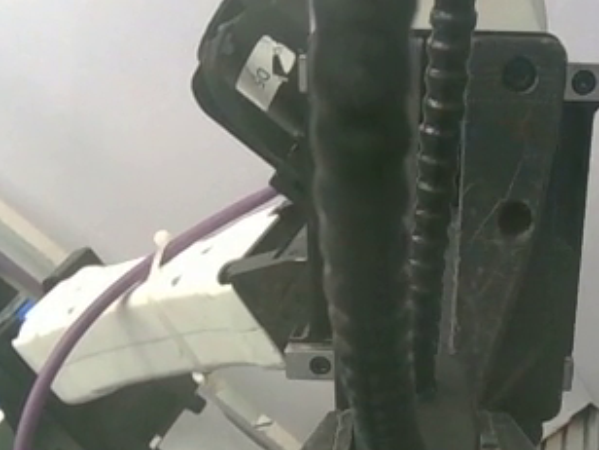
[request] If you stretched a string from the spot at pixel column 351, row 20 straight to the spot at pixel column 224, row 117, how long would it be in mm?
[reply] I'd say 255 mm.
[request] Need to know how much deeper the spot at pixel column 240, row 269 is than the spot at pixel column 351, row 20. (in mm)
[reply] The spot at pixel column 240, row 269 sits 283 mm further back.
[request] The spot at pixel column 224, row 117 — depth in mm?
[reply] The camera is 321 mm from the spot at pixel column 224, row 117.
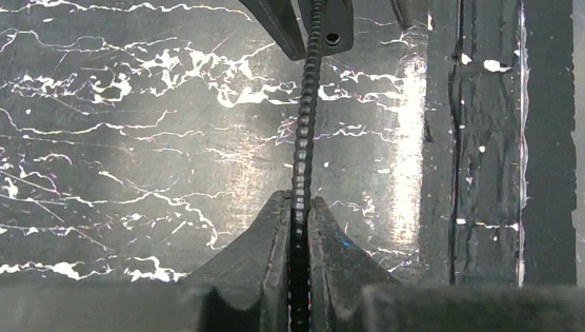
[request] If you stretched a string from the spot at pixel column 472, row 58 straight to the spot at pixel column 583, row 33, how long would it be in mm?
[reply] I'd say 123 mm.
[request] The spot at pixel column 529, row 151 — depth in mm?
[reply] The camera is 453 mm from the spot at pixel column 529, row 151.
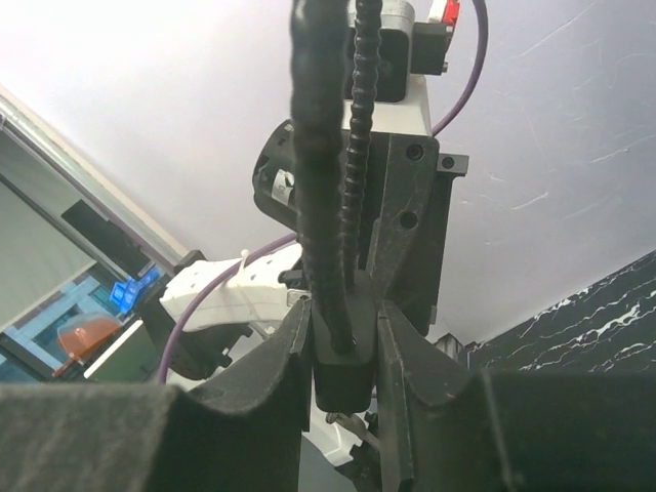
[request] If you stretched a string from the spot at pixel column 397, row 472 straight to the spot at pixel column 110, row 205, how long would it be in mm?
[reply] I'd say 858 mm.
[request] The spot at pixel column 33, row 288 — depth in mm?
[reply] The camera is 2703 mm from the spot at pixel column 33, row 288.
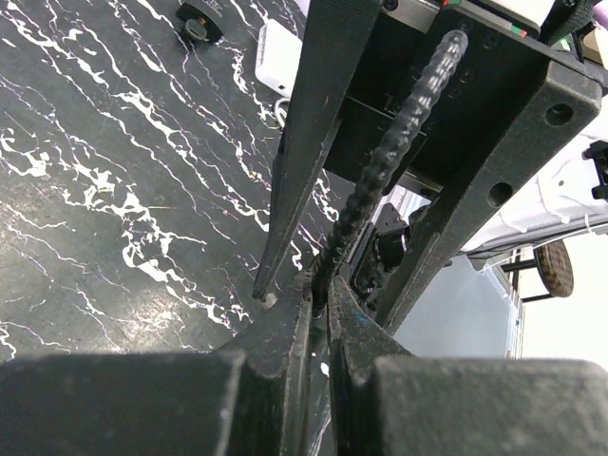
[request] If you stretched a string from the spot at pixel column 457, row 152 straight to the spot at pixel column 236, row 198, how long would it be in mm?
[reply] I'd say 381 mm.
[request] The spot at pixel column 457, row 152 — depth in mm?
[reply] The camera is 153 mm from the spot at pixel column 457, row 152.
